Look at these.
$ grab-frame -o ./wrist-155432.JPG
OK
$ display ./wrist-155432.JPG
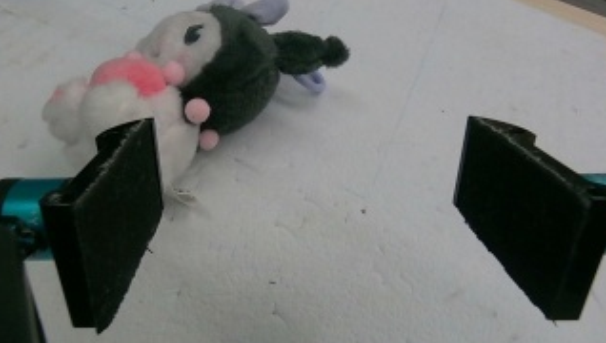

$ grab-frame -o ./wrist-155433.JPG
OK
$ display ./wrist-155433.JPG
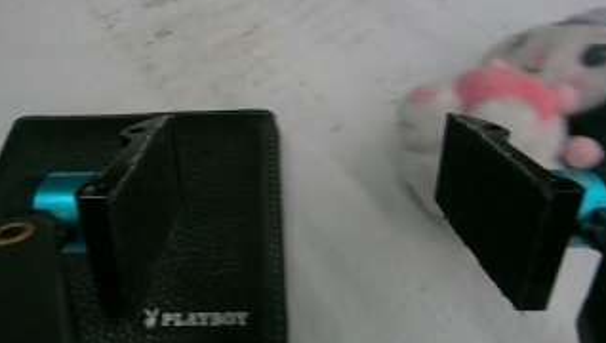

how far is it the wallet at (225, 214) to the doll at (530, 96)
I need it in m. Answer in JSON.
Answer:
{"estimate_m": 0.108}
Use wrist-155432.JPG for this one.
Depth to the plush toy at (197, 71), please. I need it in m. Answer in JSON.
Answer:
{"estimate_m": 0.164}
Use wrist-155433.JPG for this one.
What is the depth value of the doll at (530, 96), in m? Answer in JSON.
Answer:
{"estimate_m": 0.132}
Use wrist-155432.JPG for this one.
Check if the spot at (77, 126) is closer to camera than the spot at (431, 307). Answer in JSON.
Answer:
{"estimate": true}
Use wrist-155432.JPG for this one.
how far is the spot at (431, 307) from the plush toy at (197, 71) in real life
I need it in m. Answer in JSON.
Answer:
{"estimate_m": 0.136}
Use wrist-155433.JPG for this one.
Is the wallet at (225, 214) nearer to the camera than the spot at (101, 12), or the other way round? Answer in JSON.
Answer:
{"estimate": "wallet at (225, 214)"}
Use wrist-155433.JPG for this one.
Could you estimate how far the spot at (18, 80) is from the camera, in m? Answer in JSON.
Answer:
{"estimate_m": 0.196}
